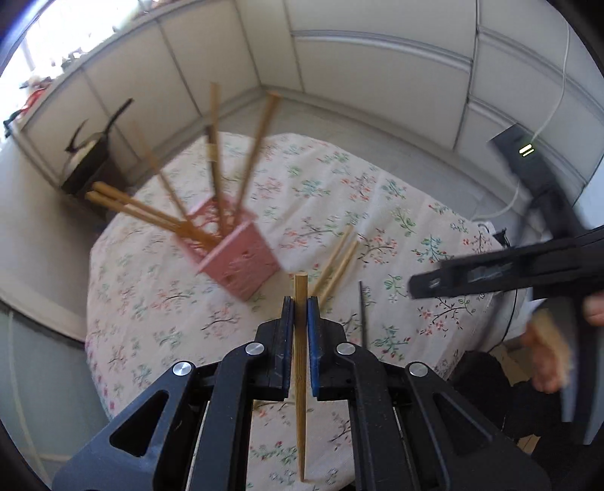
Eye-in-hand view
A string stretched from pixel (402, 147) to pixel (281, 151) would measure 56.7 centimetres.
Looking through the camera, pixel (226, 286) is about 23.3 centimetres away.
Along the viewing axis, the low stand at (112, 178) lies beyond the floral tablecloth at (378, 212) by 37.9 centimetres.
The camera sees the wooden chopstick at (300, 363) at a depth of 12.7 centimetres.
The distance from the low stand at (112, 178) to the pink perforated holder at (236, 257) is 90.1 centimetres.
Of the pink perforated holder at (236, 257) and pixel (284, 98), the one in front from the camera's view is the pink perforated holder at (236, 257).
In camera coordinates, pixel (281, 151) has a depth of 41.6 centimetres.
